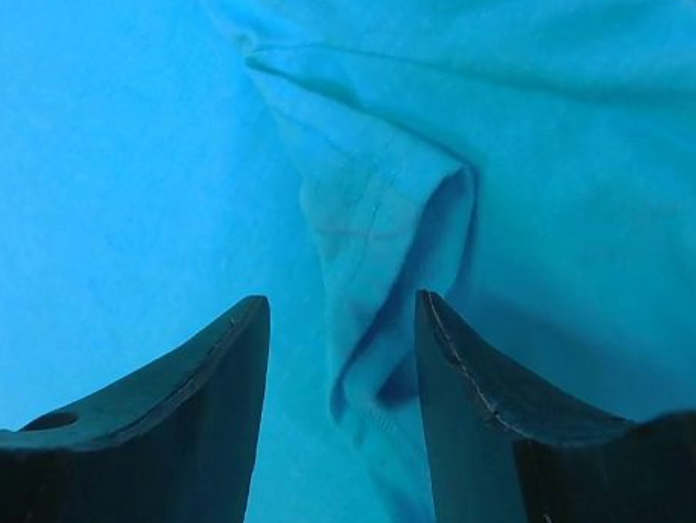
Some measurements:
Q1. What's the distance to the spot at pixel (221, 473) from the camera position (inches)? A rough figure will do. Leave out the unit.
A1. 4

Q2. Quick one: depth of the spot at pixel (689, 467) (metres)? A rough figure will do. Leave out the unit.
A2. 0.03

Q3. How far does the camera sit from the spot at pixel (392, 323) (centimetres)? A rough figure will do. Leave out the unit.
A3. 17

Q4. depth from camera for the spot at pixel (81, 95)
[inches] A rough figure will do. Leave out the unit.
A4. 8

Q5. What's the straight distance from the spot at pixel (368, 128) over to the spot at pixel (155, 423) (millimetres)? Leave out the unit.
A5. 106

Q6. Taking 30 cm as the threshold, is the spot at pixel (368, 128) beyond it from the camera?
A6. no

